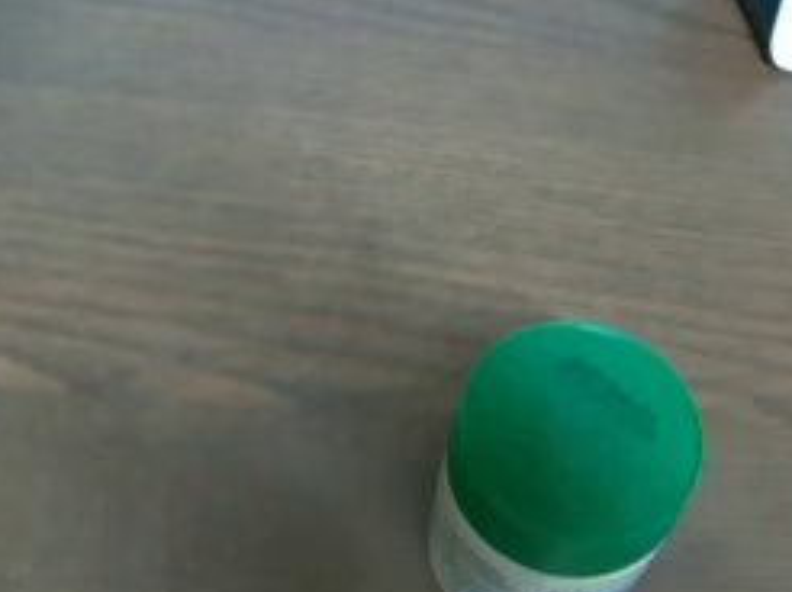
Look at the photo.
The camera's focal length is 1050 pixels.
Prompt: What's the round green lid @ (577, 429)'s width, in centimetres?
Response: 6.2 cm.

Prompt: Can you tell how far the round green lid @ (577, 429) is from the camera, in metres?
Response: 0.270 m.

